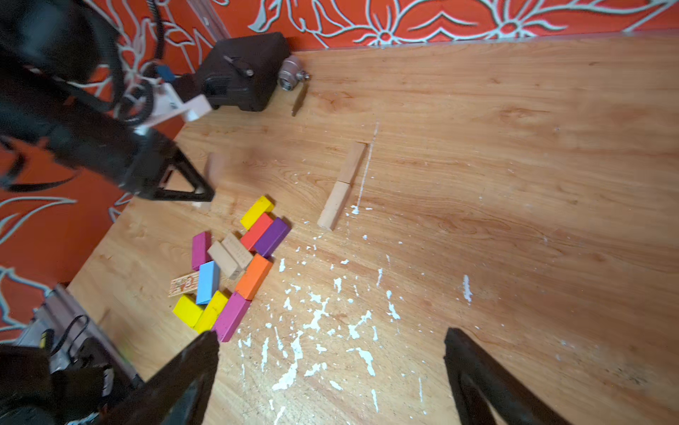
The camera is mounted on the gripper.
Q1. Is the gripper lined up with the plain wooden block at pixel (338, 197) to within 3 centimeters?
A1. no

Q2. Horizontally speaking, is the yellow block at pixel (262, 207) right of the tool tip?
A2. no

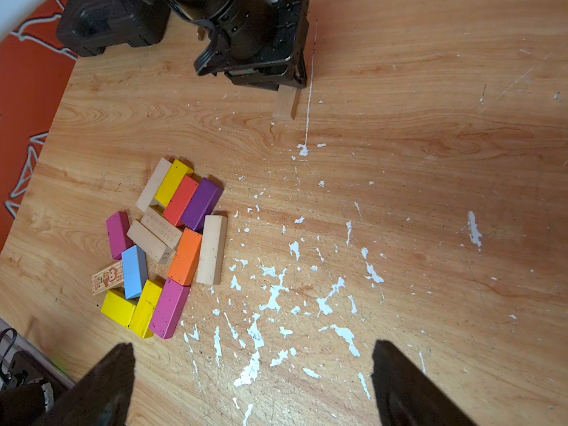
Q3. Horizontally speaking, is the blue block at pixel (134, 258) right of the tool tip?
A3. no

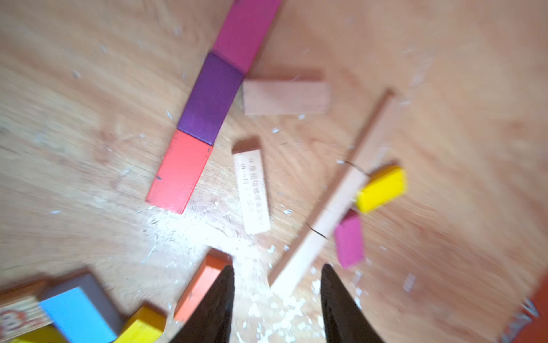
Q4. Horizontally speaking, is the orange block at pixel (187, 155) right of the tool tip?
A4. no

